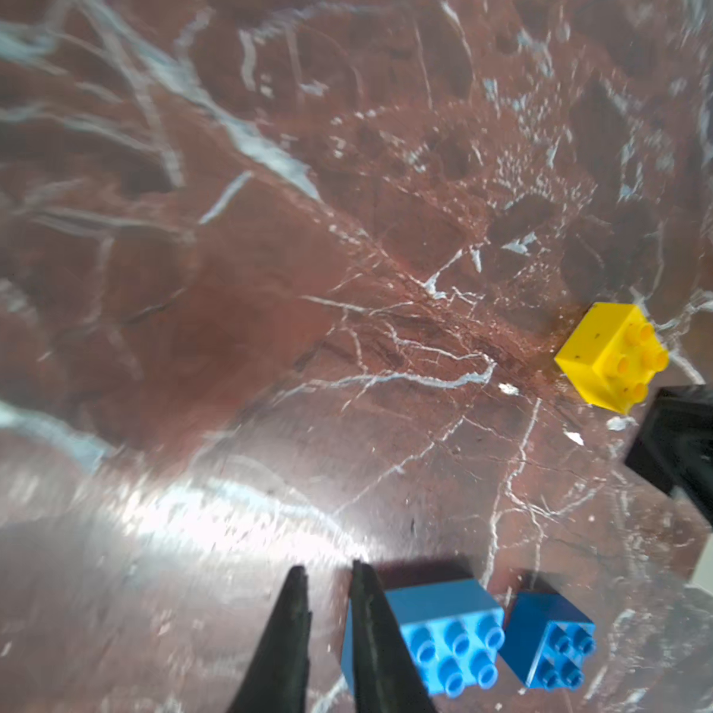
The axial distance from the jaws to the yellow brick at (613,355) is 8.5 centimetres.
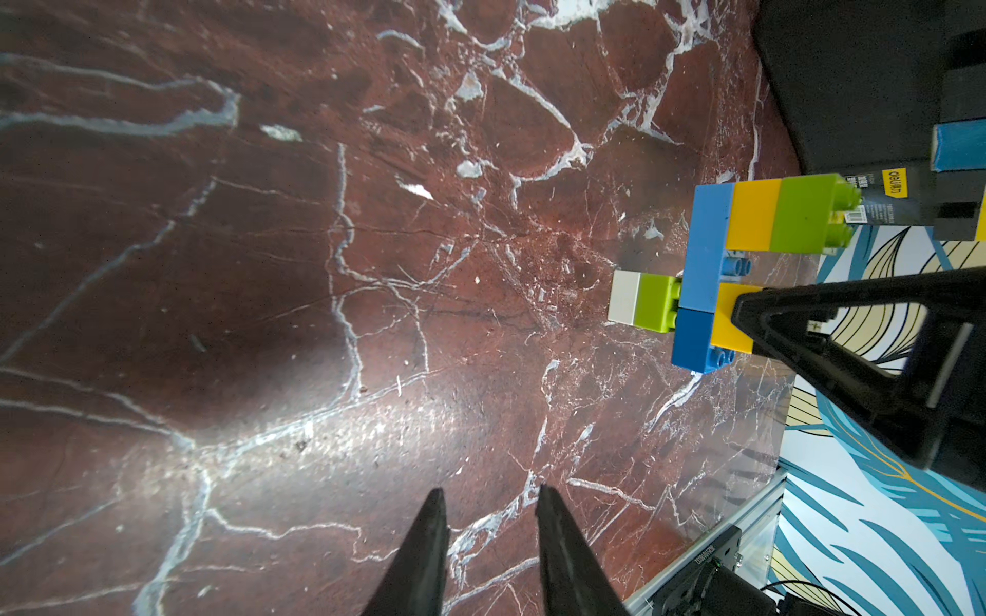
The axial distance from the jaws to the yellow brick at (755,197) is 11.9 centimetres.
